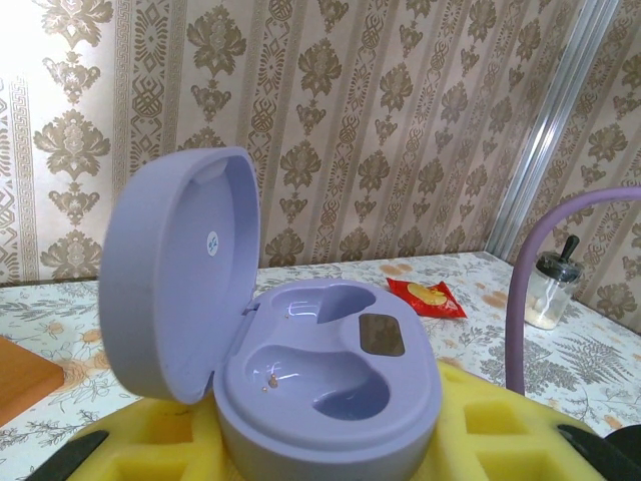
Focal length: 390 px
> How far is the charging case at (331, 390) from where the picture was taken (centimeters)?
7.0 cm.
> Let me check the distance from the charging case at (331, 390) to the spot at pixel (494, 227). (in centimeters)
93.9 cm.
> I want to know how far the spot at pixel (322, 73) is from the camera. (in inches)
20.9 in.
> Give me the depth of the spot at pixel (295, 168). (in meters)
0.573 m.
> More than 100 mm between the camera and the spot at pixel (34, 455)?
Yes.
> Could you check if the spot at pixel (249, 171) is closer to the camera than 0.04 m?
No.
